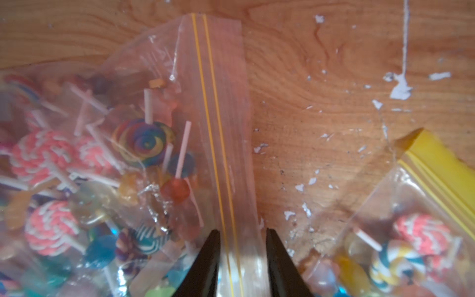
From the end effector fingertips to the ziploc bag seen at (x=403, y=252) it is 88 mm.
